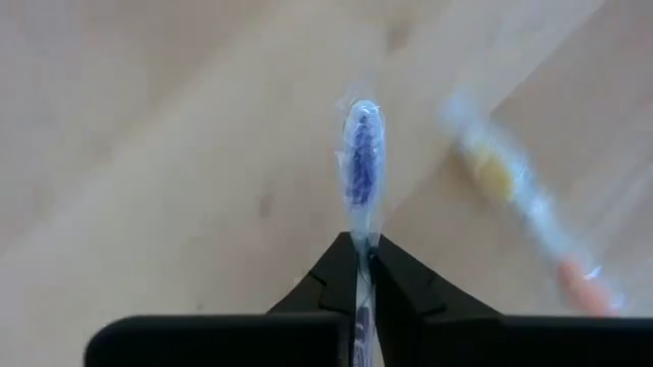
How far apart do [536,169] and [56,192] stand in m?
0.20

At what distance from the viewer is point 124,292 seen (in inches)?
5.13

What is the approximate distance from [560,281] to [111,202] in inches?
7.58

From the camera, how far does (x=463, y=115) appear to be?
0.14 m

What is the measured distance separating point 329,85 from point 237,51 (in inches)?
1.58

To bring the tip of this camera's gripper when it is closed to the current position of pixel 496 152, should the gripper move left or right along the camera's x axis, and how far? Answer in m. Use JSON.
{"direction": "right", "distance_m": 0.062}

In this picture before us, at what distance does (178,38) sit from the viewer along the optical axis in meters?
0.13

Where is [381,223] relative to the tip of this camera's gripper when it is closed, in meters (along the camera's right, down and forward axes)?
(0.012, -0.004, 0.029)

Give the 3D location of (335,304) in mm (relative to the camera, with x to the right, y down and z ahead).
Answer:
(1, 22, 62)

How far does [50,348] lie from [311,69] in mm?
151

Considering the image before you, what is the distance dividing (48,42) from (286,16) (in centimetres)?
9.5

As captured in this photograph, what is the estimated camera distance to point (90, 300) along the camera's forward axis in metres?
0.13

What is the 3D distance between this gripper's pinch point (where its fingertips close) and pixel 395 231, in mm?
34

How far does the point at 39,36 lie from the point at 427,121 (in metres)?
0.16

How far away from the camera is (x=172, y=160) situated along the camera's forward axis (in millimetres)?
133

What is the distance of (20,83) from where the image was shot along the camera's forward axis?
129 millimetres

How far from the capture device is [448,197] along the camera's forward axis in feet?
0.46

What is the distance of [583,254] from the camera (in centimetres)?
14.5

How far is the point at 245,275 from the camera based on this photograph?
134mm

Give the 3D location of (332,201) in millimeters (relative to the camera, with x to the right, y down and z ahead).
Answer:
(1, 6, 137)

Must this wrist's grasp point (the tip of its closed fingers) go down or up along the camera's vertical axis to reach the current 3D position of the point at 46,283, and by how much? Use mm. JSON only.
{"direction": "down", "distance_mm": 19}

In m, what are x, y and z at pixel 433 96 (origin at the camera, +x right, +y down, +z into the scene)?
(0.045, -0.039, 0.141)
